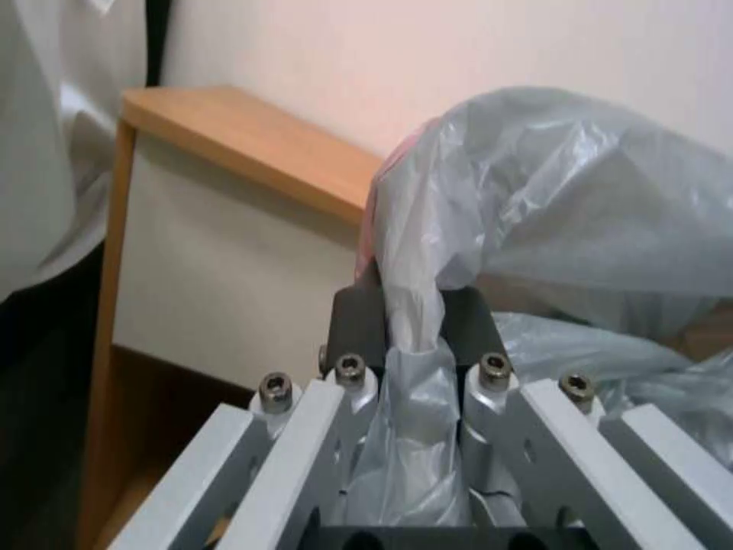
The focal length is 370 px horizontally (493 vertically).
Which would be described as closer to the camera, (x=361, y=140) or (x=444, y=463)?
(x=444, y=463)

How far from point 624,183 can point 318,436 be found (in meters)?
0.110

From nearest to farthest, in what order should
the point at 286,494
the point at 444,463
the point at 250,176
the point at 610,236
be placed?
the point at 286,494 → the point at 444,463 → the point at 610,236 → the point at 250,176

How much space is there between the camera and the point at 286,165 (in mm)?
294

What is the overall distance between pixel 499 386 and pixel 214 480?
0.067 metres

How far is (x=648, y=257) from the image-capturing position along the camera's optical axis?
0.129 meters

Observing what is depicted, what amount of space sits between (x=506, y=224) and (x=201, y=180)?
237mm

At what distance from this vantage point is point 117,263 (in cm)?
29.6

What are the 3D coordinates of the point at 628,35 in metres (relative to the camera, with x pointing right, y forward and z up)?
(0.431, 0.612, 0.297)

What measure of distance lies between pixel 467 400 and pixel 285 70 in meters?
0.566

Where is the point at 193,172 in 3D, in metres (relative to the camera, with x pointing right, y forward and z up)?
(-0.129, 0.278, 0.058)

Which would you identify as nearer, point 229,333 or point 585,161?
point 585,161

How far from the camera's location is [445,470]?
9.4 centimetres

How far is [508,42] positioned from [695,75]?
0.343 m

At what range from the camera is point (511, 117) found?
113mm

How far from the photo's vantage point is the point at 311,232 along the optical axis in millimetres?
300

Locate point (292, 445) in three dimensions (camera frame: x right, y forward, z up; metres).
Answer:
(-0.015, 0.075, -0.025)

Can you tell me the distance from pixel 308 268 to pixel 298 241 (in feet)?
0.063

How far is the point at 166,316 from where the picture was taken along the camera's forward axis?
0.311 m

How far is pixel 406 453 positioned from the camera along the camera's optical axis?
0.096 m

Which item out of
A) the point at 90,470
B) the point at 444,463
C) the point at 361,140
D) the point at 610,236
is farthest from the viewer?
the point at 361,140

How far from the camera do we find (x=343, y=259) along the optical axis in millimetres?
310
